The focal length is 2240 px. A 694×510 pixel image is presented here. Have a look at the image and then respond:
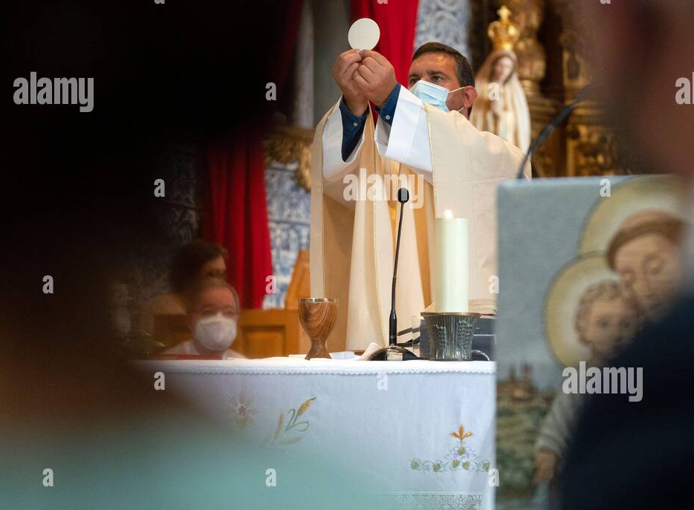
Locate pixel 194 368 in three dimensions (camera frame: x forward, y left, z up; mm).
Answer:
(3842, 261, -194)

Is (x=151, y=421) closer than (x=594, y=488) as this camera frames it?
No

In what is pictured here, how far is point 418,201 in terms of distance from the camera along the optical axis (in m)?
6.24

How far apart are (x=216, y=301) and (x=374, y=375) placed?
101 cm

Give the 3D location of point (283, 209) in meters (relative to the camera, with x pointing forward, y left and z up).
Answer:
(11.11, 0.31, 0.22)

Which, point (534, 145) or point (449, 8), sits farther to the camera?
point (449, 8)

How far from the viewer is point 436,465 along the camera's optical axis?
3.66 m

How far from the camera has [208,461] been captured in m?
3.58

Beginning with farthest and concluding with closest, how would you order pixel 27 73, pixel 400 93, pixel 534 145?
pixel 27 73 → pixel 400 93 → pixel 534 145

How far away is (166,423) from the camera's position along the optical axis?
12.3 feet

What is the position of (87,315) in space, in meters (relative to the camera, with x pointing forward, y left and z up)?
(7.06, 0.82, -0.19)

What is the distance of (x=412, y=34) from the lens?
12.2 m

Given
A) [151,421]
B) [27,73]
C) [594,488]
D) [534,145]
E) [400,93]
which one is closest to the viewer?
[594,488]

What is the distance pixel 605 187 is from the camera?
287 cm

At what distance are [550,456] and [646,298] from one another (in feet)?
0.77

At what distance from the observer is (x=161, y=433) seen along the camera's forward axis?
3697 millimetres

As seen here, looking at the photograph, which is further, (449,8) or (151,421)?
(449,8)

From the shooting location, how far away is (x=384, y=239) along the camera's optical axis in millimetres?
5925

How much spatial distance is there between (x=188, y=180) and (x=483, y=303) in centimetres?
472

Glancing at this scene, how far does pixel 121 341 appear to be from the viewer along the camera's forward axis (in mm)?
6899

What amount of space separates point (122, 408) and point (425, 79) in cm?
263

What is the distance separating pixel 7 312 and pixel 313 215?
904 mm

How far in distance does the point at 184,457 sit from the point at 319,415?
0.31 meters
